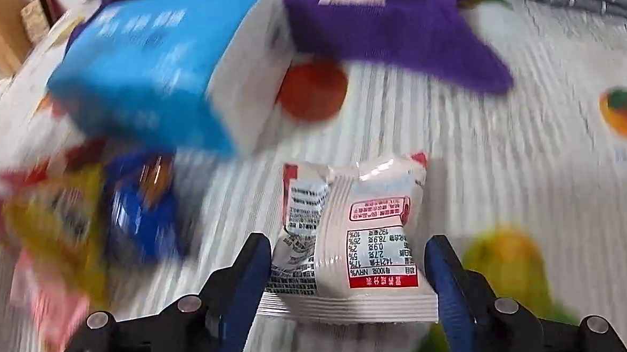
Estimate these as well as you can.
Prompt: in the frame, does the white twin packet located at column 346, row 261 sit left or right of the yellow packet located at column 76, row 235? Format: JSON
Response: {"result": "right"}

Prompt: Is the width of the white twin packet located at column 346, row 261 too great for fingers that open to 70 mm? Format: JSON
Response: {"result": false}

